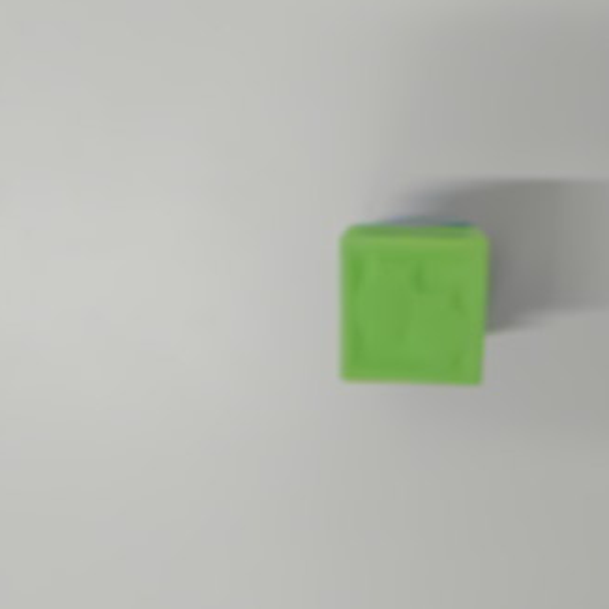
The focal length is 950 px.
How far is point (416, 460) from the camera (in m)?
0.48
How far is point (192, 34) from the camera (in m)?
0.42
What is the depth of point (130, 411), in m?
0.47
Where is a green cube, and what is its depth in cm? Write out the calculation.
Location: (416, 280)
Endpoints: (343, 304), (486, 304)
Span in the image = 486 − 343 = 143 px
Real span ≈ 5.3 cm
Distance = focal length × real span / span in the image = 950 × 5.3 / 143 = 35.2 cm
